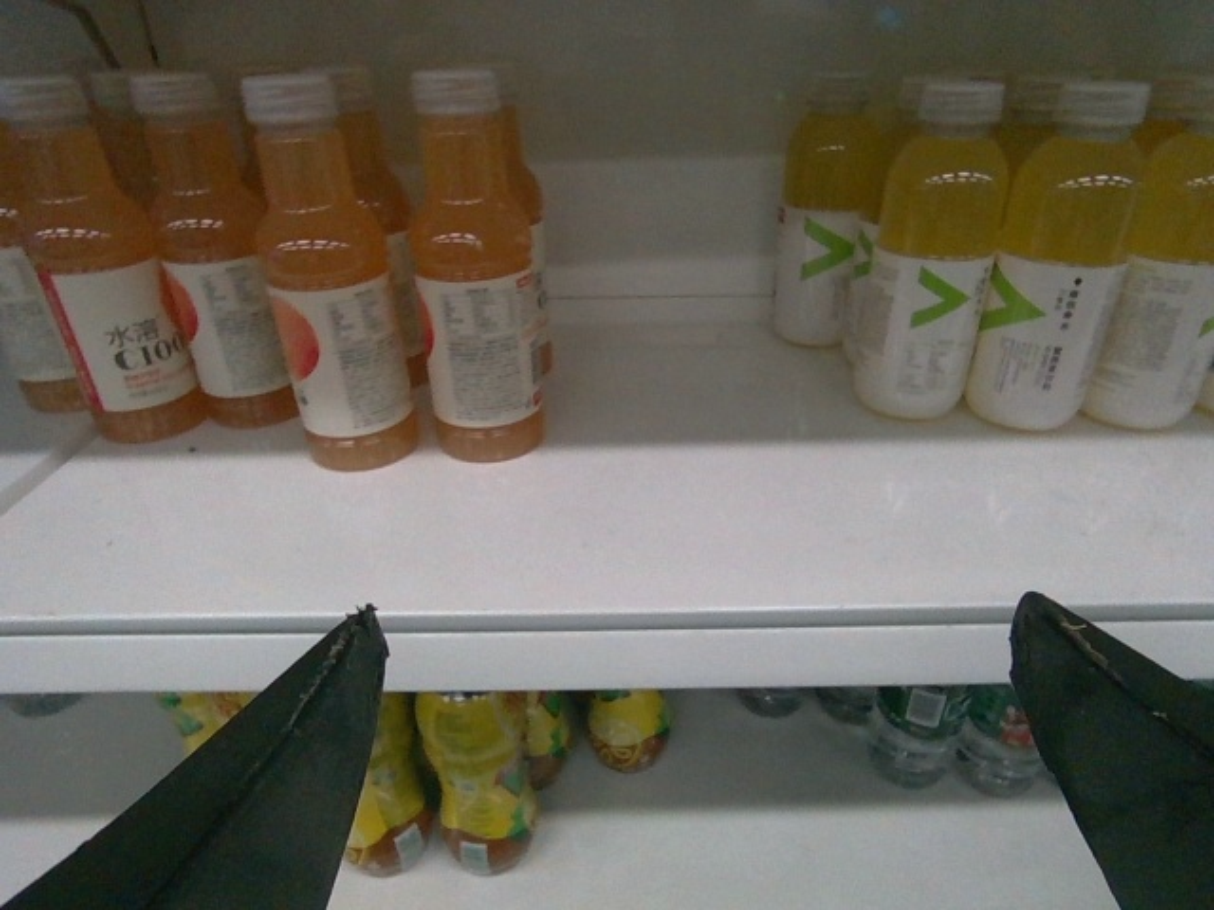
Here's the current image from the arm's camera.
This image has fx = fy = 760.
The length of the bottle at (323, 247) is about 7.6 in.
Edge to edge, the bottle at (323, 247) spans 2.3 in.
